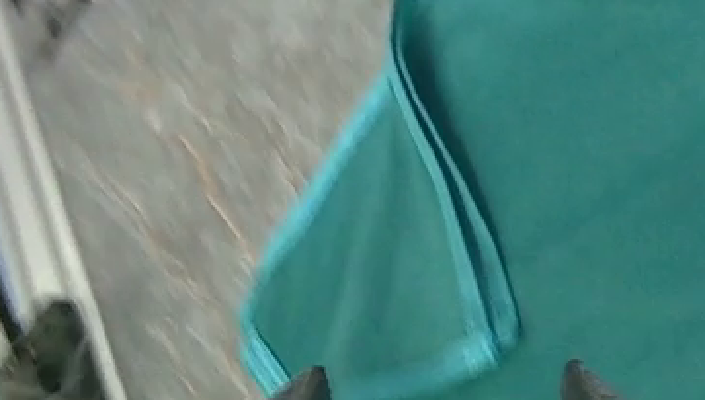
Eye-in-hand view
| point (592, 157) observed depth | 25 cm |
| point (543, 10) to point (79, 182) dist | 27 cm |
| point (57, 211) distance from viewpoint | 45 cm |
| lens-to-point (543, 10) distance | 27 cm |
